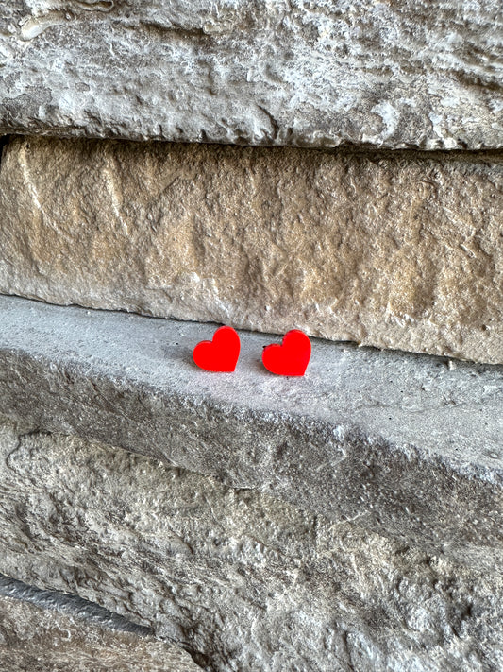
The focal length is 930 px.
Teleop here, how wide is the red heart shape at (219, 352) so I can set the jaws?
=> 1.2 cm
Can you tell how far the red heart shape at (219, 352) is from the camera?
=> 22.7 cm
